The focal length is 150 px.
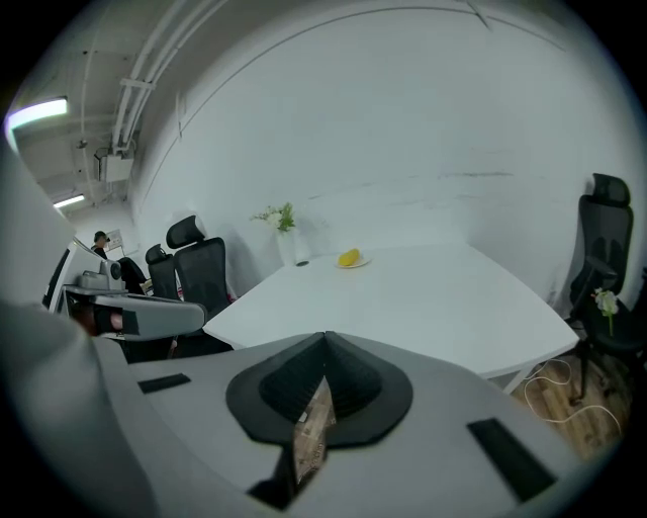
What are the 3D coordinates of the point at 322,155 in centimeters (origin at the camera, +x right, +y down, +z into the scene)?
(-1.2, -50.1, 66.6)

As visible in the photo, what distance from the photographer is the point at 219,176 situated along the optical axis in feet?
3.07

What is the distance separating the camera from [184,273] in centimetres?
100.5

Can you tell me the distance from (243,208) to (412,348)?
1134 mm

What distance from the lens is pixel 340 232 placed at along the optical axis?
772 mm

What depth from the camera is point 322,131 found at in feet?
2.03

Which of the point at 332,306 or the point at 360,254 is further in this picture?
the point at 360,254

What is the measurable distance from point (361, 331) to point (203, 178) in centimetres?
155.0

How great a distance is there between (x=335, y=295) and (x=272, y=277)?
0.38 metres

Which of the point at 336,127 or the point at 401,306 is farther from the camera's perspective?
the point at 336,127

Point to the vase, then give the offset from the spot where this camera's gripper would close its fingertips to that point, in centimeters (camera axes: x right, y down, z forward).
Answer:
[285, 244], offset (-19.2, -12.0, 64.0)

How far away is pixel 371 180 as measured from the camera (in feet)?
2.08

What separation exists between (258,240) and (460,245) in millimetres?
1141

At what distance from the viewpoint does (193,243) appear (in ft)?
3.19

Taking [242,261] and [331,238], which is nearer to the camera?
[331,238]

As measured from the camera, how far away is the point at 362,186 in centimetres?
65.9

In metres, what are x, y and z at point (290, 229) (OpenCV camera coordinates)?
(-0.174, -0.143, 0.747)

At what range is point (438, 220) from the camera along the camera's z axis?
583mm
